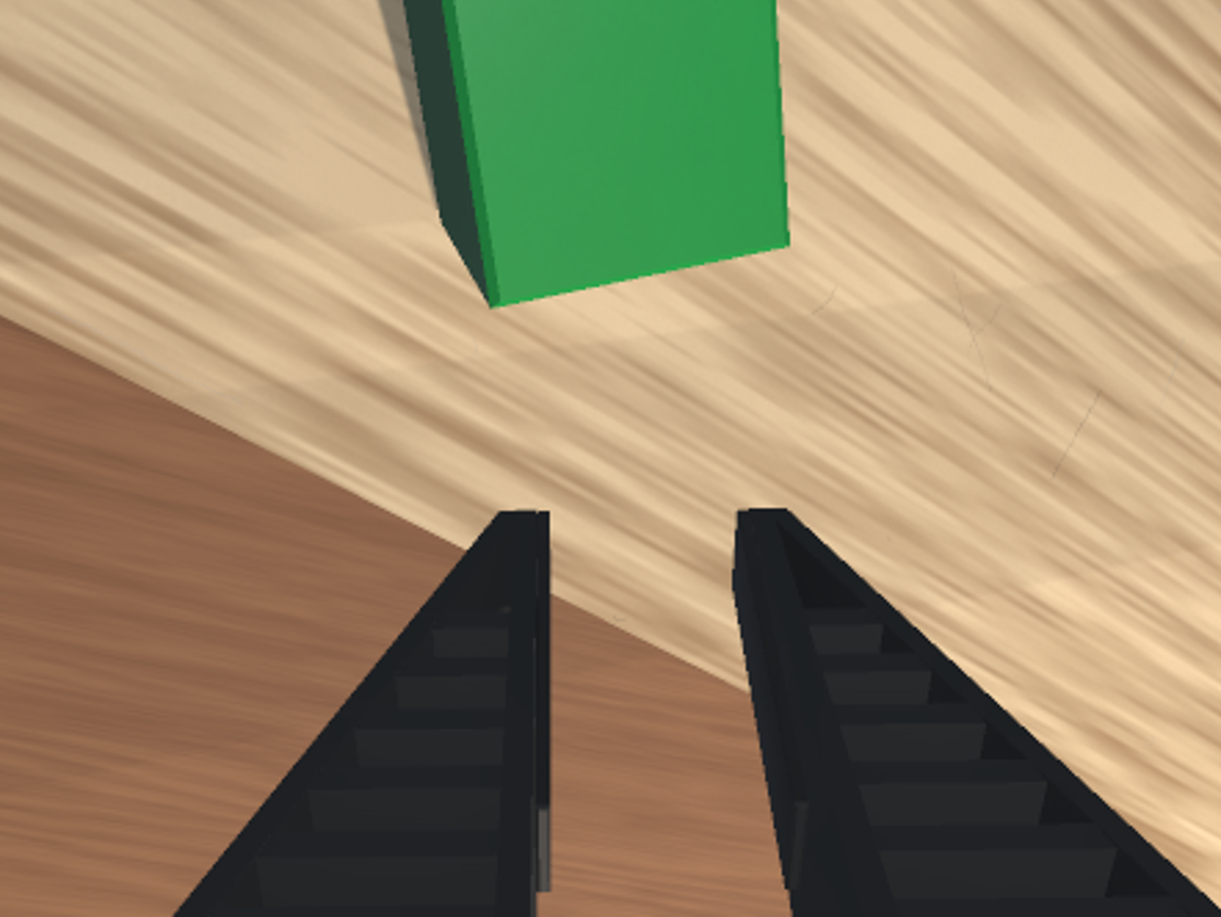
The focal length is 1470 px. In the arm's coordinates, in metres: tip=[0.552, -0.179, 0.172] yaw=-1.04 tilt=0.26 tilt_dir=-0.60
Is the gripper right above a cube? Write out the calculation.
Cube: pixel (598, 98)
Spot straight below the gripper: (395, 131)
Offset right in the image ≈ 0.020 m
Offset up in the image ≈ 0.013 m
Image right, in the arm's axes = (cos(yaw), sin(yaw)) = (cos(-1.04), sin(-1.04)) = (0.506, -0.862)
Image up, in the arm's axes = (-sin(yaw), cos(yaw)) = (0.862, 0.506)
Move = offset right × image right + offset up × image up = 0.020 × (0.506, -0.862) + 0.013 × (0.862, 0.506) = (0.021, -0.011) m
New position = tip + move = (0.552, -0.179) + (0.021, -0.011) = (0.573, -0.190) m
Length of the move = √(0.021² + (-0.011)²) = 0.024 m
Lined up (within 0.02 m)? 0.024 ≥ 0.02, so no
